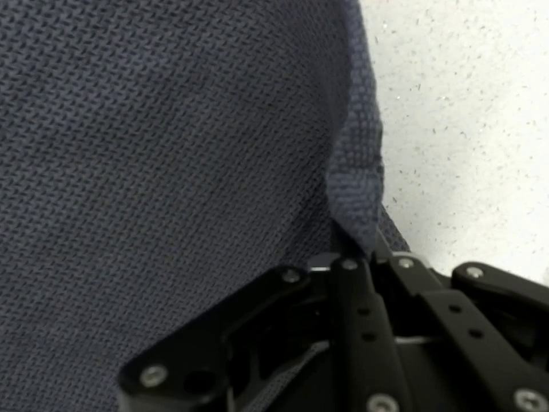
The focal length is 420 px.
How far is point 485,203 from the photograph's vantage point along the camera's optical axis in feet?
0.926

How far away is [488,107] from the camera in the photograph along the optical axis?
257 millimetres

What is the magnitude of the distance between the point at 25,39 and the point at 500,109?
26.4 cm

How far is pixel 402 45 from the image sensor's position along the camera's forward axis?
232mm

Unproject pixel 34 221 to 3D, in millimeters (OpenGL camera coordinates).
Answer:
(-121, -8, -211)

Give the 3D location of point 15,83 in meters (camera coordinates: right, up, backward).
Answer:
(-0.118, 0.056, -0.191)

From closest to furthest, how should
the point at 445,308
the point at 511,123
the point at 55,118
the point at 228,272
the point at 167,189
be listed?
1. the point at 445,308
2. the point at 55,118
3. the point at 167,189
4. the point at 228,272
5. the point at 511,123

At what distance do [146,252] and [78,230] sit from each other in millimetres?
36

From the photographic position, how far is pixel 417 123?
0.822ft

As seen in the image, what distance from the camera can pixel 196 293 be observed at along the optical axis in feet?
0.801

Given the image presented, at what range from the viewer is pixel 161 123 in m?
0.211

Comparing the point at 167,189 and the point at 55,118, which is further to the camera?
the point at 167,189

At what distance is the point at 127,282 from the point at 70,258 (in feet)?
0.105

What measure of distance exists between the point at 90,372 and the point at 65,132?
0.140 metres

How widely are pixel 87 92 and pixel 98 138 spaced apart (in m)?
0.022

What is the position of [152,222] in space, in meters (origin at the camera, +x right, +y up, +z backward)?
(-0.066, -0.009, -0.226)

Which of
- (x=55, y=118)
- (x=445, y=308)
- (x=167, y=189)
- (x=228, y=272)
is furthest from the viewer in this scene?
(x=228, y=272)

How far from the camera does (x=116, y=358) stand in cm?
24.6

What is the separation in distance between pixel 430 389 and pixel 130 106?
179mm

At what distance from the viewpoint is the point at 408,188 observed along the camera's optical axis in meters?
0.265

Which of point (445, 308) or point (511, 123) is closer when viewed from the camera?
point (445, 308)

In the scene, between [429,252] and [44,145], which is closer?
[44,145]

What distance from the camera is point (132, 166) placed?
0.705 feet
